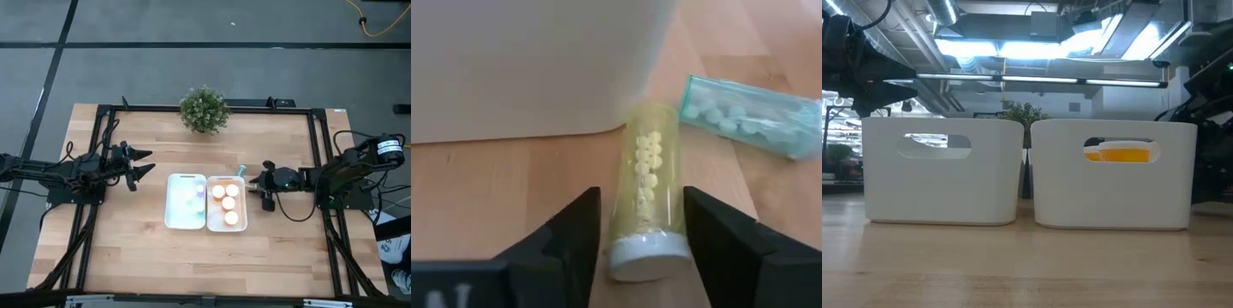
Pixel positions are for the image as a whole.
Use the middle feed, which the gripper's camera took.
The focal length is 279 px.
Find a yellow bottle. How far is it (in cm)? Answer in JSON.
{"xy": [643, 190], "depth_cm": 9.5}
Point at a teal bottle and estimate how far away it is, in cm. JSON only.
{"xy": [757, 117], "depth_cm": 12.0}
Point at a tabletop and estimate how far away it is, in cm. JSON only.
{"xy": [450, 197], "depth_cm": 10.7}
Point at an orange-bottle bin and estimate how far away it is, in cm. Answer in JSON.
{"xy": [503, 59], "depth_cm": 8.5}
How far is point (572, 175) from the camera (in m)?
0.116
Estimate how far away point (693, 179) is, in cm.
12.0
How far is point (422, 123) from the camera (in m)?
0.105
